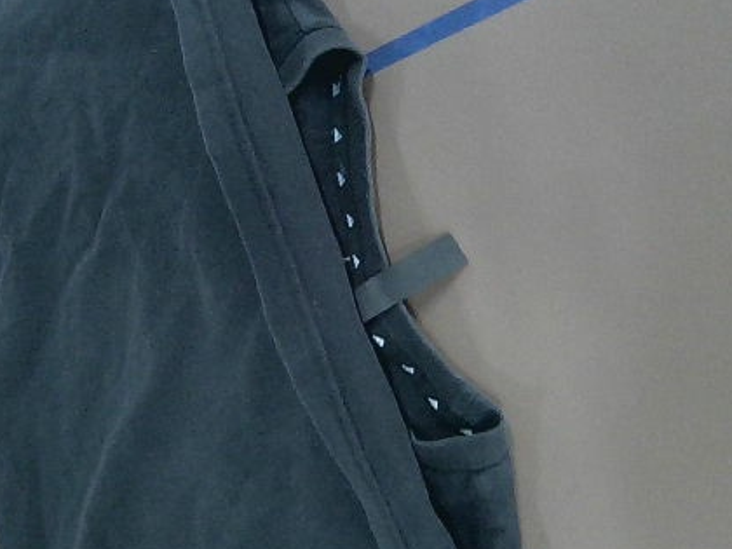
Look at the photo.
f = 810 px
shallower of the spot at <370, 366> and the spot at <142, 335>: spot at <370, 366>
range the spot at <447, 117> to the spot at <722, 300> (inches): 5.3
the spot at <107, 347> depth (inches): 17.4
